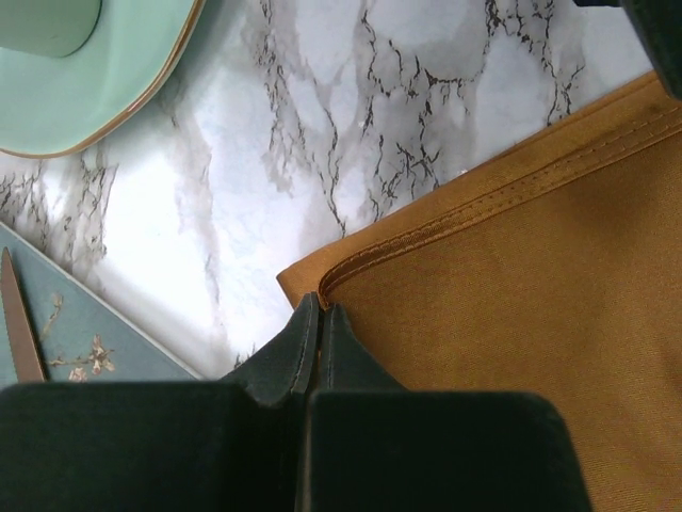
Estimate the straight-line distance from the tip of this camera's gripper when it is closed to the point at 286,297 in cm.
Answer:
3.8

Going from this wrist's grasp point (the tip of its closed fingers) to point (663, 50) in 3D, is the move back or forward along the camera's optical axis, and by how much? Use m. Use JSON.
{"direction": "back", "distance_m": 0.087}

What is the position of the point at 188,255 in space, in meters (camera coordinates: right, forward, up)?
(-0.074, 0.198, 0.003)

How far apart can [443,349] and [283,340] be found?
76 millimetres

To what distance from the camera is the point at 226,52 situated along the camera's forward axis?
0.625 feet

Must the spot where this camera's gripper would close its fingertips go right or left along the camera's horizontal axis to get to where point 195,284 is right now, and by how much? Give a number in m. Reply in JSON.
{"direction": "left", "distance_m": 0.064}

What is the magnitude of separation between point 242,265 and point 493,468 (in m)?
0.170

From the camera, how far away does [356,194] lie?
171 millimetres

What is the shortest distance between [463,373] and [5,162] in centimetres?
27.3

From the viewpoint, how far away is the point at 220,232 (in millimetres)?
192

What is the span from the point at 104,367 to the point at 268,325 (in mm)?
94

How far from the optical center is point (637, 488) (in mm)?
137

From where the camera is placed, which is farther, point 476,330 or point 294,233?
point 294,233

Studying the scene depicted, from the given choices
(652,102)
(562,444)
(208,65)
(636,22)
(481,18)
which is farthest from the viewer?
(208,65)

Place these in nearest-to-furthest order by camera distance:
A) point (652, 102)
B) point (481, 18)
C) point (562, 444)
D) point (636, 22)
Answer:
point (562, 444)
point (636, 22)
point (652, 102)
point (481, 18)

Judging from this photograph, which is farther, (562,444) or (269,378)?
(269,378)

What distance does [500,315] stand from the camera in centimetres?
15.1

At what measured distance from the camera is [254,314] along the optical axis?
0.187 m

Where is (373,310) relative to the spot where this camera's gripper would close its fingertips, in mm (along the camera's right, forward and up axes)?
(18, 14, -1)

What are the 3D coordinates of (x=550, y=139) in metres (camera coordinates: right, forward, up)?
(0.073, 0.145, 0.043)

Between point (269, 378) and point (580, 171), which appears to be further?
point (580, 171)

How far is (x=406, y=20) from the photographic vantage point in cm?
16.4

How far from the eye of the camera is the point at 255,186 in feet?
0.611

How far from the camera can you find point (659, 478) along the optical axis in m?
0.135

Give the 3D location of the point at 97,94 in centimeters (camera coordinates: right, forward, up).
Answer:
(-12.0, 20.1, 8.1)

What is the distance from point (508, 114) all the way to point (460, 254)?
0.054 metres

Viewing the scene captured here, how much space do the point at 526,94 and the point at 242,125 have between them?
0.118 m
